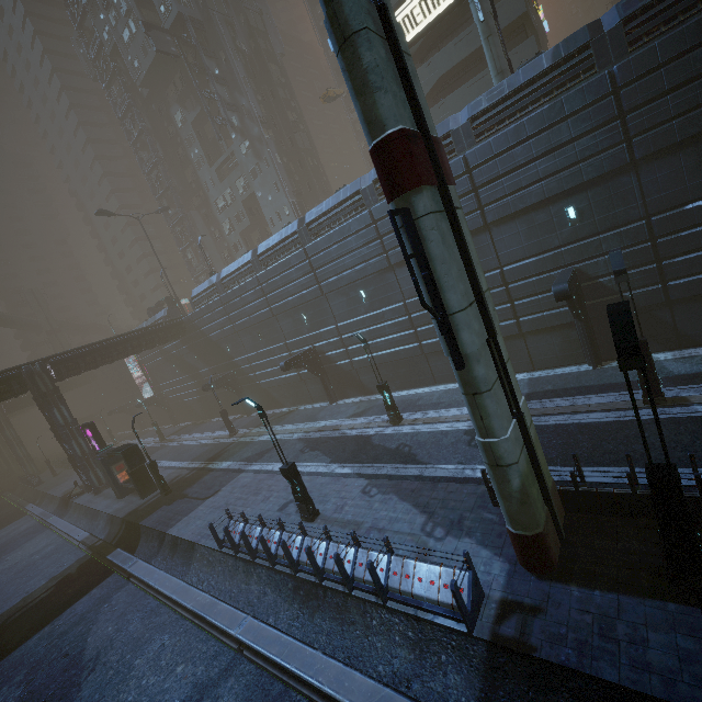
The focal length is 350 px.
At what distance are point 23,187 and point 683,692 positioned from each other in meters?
115

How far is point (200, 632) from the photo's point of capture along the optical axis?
12203mm

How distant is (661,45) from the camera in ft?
41.4

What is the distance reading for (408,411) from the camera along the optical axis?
818 inches

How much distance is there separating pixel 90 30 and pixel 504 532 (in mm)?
78286

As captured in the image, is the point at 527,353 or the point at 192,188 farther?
the point at 192,188

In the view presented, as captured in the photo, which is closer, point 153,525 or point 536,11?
point 153,525

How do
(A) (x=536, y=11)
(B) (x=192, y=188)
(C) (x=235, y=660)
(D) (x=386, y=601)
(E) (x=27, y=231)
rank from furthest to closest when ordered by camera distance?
(E) (x=27, y=231) → (B) (x=192, y=188) → (A) (x=536, y=11) → (C) (x=235, y=660) → (D) (x=386, y=601)

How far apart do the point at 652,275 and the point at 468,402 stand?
13.3 meters

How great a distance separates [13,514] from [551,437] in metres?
55.1

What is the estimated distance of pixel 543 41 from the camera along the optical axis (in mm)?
29578

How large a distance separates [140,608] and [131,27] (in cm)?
5960

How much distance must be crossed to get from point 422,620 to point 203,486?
17.8 metres

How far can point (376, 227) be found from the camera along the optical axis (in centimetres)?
2153

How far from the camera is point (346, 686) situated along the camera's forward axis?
7.96m

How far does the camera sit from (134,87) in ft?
157

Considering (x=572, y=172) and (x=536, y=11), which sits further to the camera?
(x=536, y=11)

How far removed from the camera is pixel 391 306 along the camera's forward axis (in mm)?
22812

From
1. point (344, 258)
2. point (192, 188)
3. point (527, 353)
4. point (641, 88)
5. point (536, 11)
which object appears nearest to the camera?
point (641, 88)

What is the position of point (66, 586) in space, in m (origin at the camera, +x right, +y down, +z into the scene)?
(-15.48, 12.80, 19.09)

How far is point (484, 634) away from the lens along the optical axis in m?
7.52

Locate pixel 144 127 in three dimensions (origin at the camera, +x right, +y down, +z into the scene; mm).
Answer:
(-28441, -30704, 48281)

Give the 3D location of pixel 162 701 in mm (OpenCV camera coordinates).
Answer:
(-5481, 10211, 10227)
